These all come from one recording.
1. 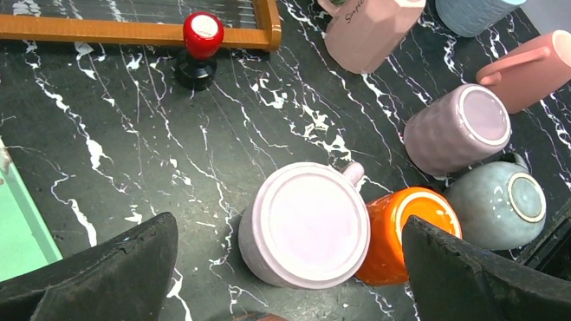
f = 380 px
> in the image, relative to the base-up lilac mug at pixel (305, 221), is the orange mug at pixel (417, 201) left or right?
right
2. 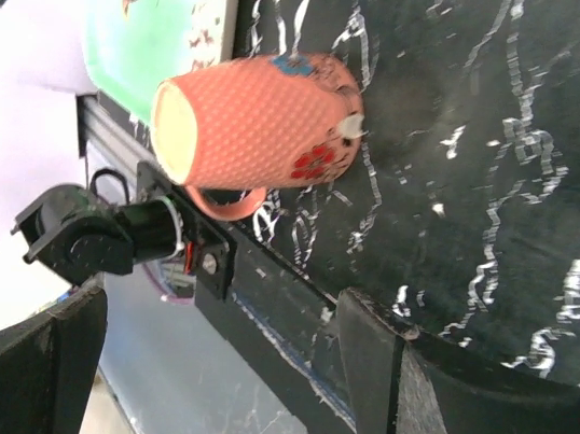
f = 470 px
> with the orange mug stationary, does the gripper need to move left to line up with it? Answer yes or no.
no
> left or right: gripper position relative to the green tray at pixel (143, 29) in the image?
right
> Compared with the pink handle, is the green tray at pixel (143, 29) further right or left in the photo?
left
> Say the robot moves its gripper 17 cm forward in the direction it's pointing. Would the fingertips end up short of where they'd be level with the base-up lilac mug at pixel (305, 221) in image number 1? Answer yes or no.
no
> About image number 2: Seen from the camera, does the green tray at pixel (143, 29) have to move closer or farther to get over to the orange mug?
closer
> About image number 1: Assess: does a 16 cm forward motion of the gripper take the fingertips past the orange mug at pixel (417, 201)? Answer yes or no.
yes
